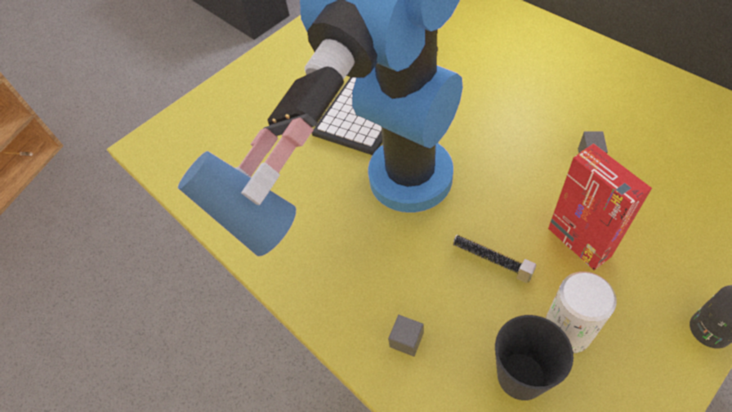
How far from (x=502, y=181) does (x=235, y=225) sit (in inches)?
20.94

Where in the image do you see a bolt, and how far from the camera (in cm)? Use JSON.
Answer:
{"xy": [497, 258], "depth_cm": 80.1}

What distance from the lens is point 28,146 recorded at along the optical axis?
2227mm

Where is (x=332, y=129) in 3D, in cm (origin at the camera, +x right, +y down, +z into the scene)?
(-6.1, -14.1, 98.6)

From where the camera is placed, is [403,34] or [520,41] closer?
[403,34]

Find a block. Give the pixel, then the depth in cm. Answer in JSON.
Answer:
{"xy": [406, 335], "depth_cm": 73.1}

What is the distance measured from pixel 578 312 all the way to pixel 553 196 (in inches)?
11.18

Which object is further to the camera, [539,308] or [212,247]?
[212,247]

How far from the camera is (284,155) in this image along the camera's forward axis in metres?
0.520

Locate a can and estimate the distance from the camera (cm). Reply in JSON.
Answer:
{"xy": [582, 307], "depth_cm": 64.2}

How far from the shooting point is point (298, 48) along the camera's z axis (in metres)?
1.150

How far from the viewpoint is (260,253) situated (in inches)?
21.19

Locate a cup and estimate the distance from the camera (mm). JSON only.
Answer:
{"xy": [532, 356], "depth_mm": 728}

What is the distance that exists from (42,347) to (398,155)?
1.520 metres

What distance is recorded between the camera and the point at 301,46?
3.785 ft

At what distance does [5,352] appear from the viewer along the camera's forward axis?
1.729 metres

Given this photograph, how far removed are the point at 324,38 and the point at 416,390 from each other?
0.470 m

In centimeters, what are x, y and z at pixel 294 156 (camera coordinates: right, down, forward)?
(-13.1, -9.1, 98.0)

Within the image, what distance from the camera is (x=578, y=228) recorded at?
30.51 inches

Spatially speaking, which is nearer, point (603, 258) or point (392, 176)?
point (603, 258)

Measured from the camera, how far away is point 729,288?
66.7cm
